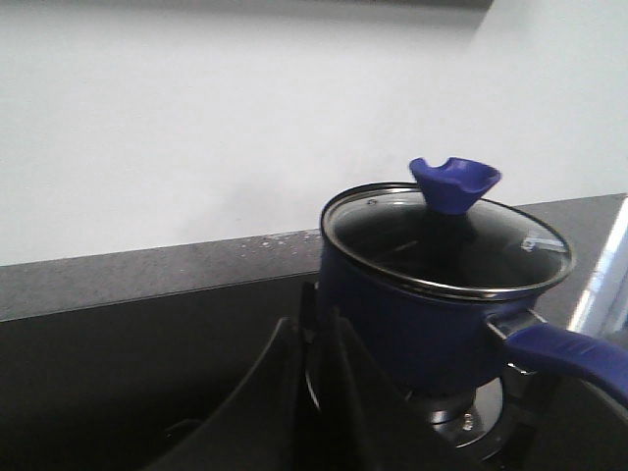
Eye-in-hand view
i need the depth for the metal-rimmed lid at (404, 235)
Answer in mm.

About 328mm

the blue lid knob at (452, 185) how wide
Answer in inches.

About 1.8in

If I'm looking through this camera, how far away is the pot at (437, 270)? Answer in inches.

About 11.4in

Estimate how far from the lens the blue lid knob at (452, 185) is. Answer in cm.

About 30.0cm

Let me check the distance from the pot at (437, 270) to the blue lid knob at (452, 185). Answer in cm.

About 5.3cm

